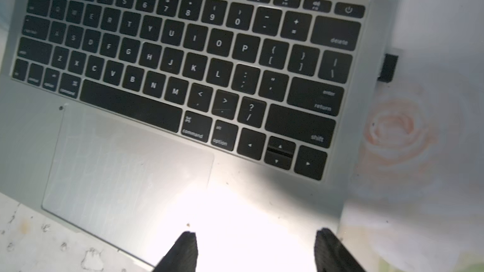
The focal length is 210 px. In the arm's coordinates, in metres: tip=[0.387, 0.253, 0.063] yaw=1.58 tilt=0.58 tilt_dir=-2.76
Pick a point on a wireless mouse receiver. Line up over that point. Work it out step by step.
Wireless mouse receiver: at (388, 67)
Where the gripper would land: (267, 207)
Error right in the image ≈ 0.072 m
Error up in the image ≈ 0.081 m
Image right, in the arm's axes = (cos(yaw), sin(yaw)) = (cos(1.58), sin(1.58)) = (-0.009, 1.000)
Image up, in the arm's axes = (-sin(yaw), cos(yaw)) = (-1.000, -0.009)
Move = error right × image right + error up × image up = 0.072 × (-0.009, 1.000) + 0.081 × (-1.000, -0.009) = (-0.082, 0.071) m
Goal = tip + move = (0.387, 0.253) + (-0.082, 0.071) = (0.305, 0.324) m
Length of the move = √((-0.082)² + 0.071²) = 0.108 m
Already lined up (within 0.02 m)? 0.108 ≥ 0.02, so no
